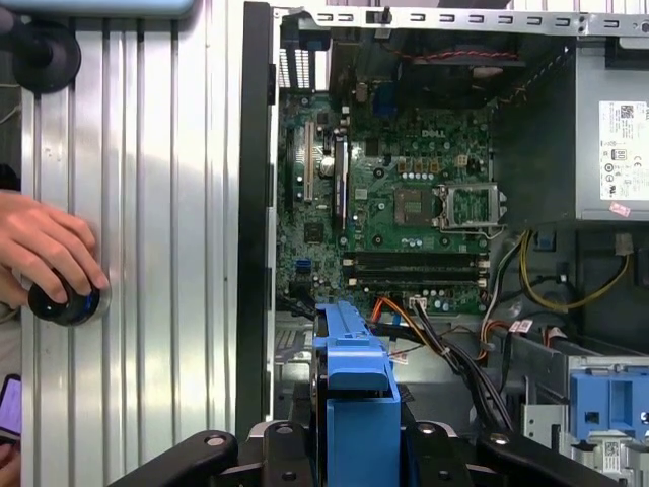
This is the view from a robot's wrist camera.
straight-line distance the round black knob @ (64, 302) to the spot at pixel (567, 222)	480 mm
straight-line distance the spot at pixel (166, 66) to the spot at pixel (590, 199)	457 mm
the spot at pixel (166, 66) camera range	468 mm
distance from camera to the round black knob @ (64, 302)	405 mm
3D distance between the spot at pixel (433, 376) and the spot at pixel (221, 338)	246 mm
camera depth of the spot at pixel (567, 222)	336 mm
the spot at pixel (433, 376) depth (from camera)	457 mm
